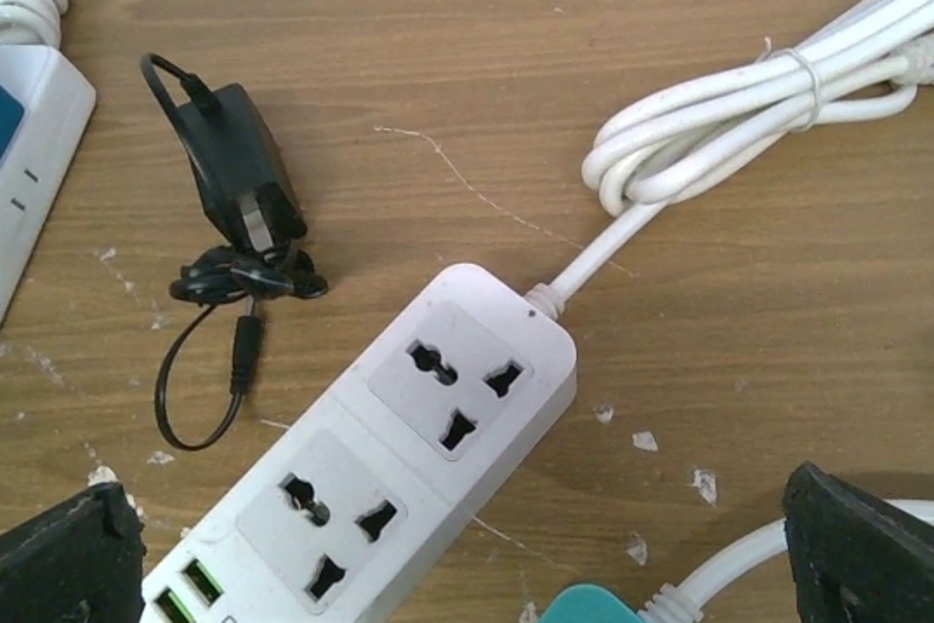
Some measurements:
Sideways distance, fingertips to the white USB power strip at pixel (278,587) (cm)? 4.6 cm to the left
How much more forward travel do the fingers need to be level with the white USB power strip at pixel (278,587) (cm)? Approximately 4.7 cm
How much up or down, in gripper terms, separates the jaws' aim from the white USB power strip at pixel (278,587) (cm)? 7.0 cm down
